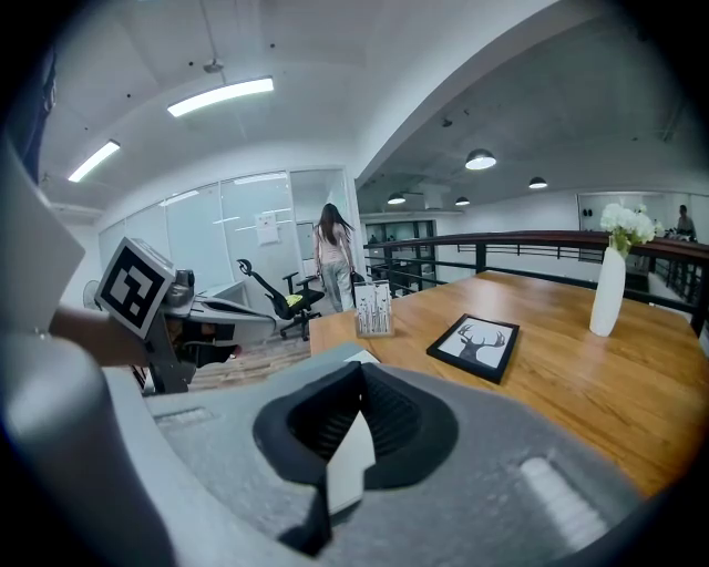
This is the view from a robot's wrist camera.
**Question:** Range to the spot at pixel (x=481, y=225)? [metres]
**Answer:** About 5.08 m.

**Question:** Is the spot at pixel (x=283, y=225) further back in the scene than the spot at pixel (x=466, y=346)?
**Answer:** Yes.

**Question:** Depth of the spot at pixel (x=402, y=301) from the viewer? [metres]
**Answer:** About 0.63 m.

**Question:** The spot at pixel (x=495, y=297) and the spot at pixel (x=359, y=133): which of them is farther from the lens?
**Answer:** The spot at pixel (x=359, y=133).

